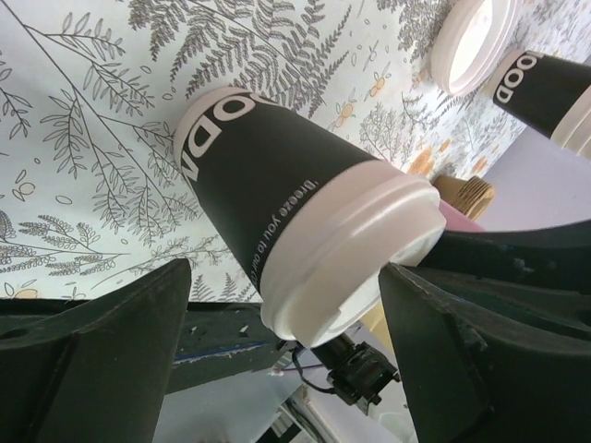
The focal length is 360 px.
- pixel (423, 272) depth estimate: 15.9 cm.
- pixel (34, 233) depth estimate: 16.8 cm.
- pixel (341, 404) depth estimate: 85.3 cm.
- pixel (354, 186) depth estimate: 12.6 cm.
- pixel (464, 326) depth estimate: 8.1 cm.
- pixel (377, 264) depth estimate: 12.3 cm.
